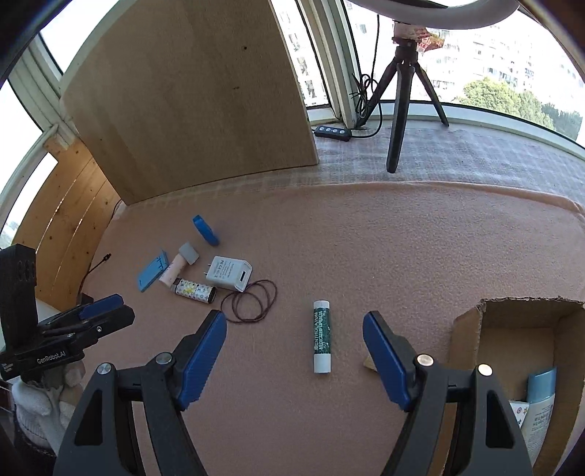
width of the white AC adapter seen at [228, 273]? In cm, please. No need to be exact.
4 centimetres
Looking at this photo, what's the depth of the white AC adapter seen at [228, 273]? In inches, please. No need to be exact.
10 inches
